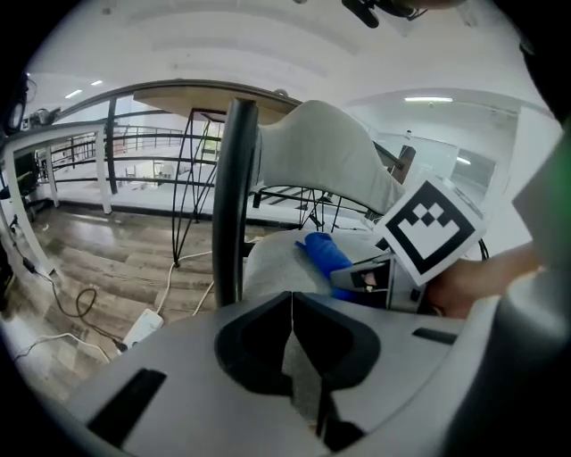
The z-distance from the camera to the spot at (169, 262) is 56 cm.
The z-distance from the camera to the spot at (399, 195) is 35 cm.
The z-distance from the camera to the spot at (169, 228) is 76 cm.
The z-distance from the camera to the spot at (250, 128) is 8 cm.
